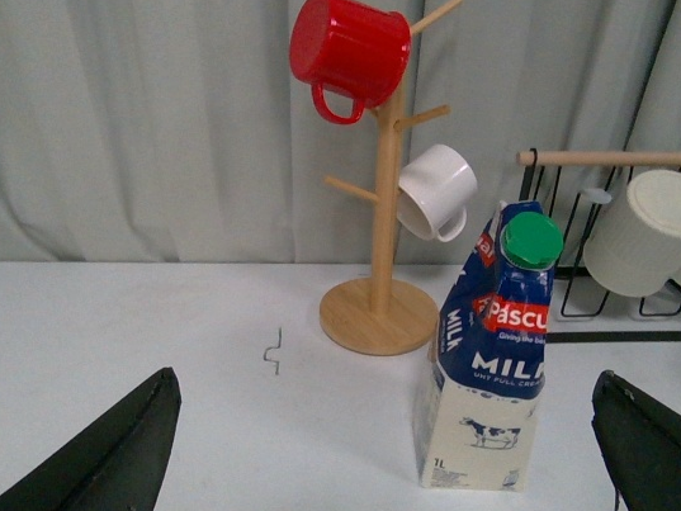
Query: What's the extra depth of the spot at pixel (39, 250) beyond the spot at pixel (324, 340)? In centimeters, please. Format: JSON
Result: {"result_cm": 11.2}
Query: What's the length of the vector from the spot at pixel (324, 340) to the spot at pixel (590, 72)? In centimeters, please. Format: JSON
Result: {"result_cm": 37.4}
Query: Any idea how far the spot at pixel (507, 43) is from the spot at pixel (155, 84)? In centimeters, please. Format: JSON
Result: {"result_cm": 33.9}
